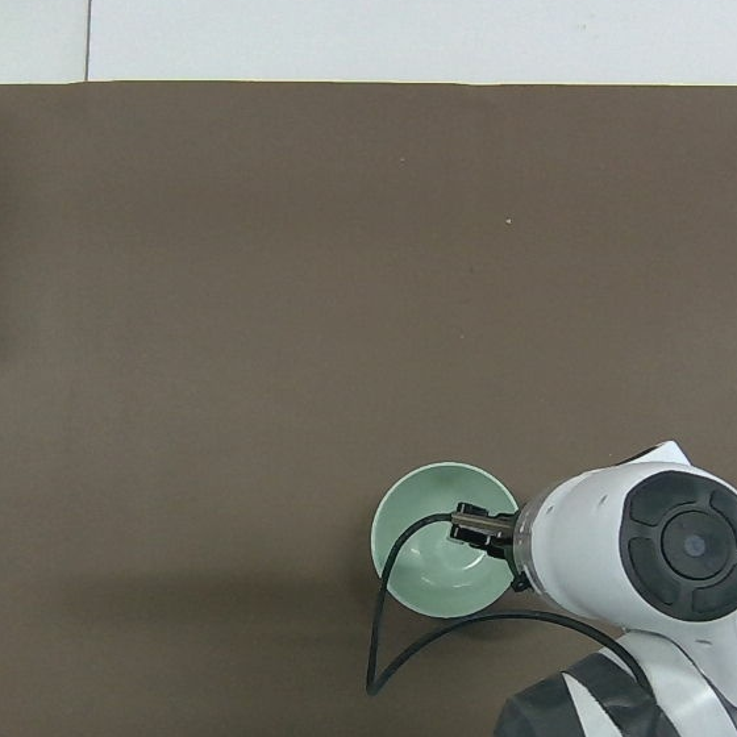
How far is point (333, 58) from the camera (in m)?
0.905
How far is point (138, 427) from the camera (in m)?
0.866
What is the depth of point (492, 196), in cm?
88.7
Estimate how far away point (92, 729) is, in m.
0.828
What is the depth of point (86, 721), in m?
0.828
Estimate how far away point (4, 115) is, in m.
0.898
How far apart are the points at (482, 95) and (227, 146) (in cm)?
25.8
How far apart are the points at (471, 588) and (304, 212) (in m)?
0.403
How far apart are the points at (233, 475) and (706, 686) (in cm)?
54.4
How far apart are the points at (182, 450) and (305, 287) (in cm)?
19.8
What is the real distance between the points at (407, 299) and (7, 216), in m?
0.402
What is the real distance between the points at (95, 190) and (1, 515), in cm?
32.8
